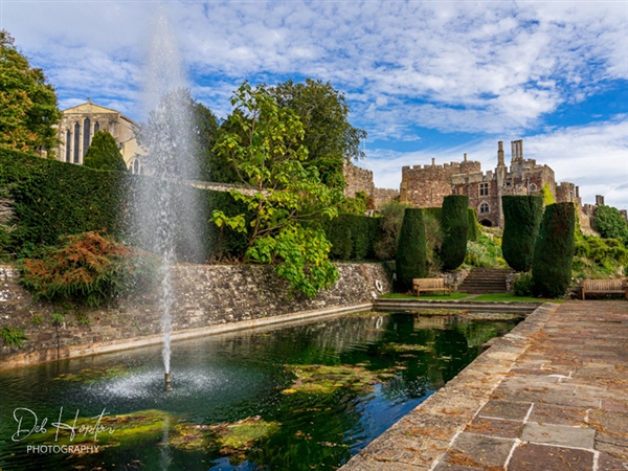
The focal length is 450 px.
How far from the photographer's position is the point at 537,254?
618 inches

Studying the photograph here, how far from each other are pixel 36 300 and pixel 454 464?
6892 mm

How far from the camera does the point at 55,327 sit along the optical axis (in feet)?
24.0

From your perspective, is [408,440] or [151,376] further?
[151,376]

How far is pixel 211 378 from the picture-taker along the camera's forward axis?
602cm

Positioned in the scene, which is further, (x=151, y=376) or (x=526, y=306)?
(x=526, y=306)

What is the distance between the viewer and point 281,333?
10203 millimetres

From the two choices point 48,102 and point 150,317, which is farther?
point 48,102

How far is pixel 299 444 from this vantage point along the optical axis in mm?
3814

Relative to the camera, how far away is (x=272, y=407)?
478 cm

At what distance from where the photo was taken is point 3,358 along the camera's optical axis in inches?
256

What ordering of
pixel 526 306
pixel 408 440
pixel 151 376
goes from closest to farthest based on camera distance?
pixel 408 440 < pixel 151 376 < pixel 526 306

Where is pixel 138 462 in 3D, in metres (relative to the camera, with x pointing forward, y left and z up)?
(3.43, 1.33, -1.72)

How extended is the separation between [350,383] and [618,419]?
9.83 feet

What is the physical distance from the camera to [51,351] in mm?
7133

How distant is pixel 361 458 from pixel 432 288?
1548 centimetres

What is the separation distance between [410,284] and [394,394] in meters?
13.5

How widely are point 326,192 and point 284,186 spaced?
1706mm

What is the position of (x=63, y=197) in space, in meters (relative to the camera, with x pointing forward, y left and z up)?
(8.87, 4.91, 0.75)

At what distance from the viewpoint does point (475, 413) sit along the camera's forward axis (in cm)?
371

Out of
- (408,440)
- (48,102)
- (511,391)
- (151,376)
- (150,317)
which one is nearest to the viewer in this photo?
(408,440)

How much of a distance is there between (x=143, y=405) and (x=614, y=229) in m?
58.1

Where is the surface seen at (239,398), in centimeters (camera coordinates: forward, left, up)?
(512, 85, -184)
